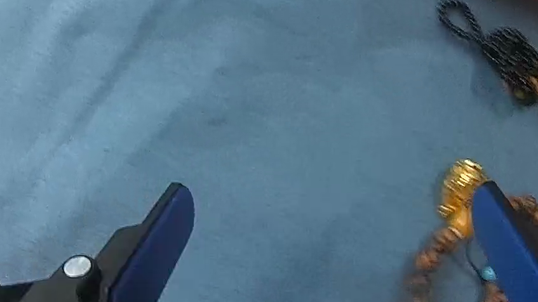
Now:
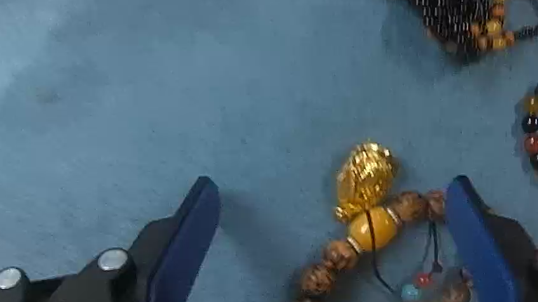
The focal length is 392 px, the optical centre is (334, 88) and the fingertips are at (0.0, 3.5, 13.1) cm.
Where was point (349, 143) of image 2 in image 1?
[450, 160]
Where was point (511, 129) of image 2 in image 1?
out of view
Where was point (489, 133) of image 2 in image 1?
out of view
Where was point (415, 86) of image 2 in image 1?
[492, 121]
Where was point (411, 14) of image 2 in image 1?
[490, 69]
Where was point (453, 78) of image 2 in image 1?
[518, 115]
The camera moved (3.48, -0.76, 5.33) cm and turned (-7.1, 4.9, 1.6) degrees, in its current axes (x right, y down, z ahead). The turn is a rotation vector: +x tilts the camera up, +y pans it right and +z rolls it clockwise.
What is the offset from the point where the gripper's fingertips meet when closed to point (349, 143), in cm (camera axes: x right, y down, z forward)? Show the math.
In image 1: (450, 160)
Lens distortion: too large to triangulate
Depth ≈ 12.9 cm
Right of the camera = (x - centre x) * depth / focal length = (349 - 334) * 12.9 / 392 = 0.5 cm
Down from the camera = (y - centre y) * depth / focal length = (143 - 88) * 12.9 / 392 = 1.8 cm
From the fingertips = (right, down, depth) - fingertips = (0.5, 1.8, 12.9) - (0.0, 3.5, 13.1) = (0.5, -1.7, -0.2) cm
Is that point where the fingertips would close? maybe
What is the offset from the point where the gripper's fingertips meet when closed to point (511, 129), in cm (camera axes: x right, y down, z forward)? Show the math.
In image 1: out of view, so can't triangulate
Depth ≈ 14.1 cm
Right of the camera ≈ 6.9 cm
Down from the camera ≈ 1.6 cm
From the fingertips = (right, down, depth) - fingertips = (6.9, 1.6, 14.1) - (0.0, 3.5, 13.1) = (6.9, -1.9, 1.0) cm
Is that point where the fingertips would close? no
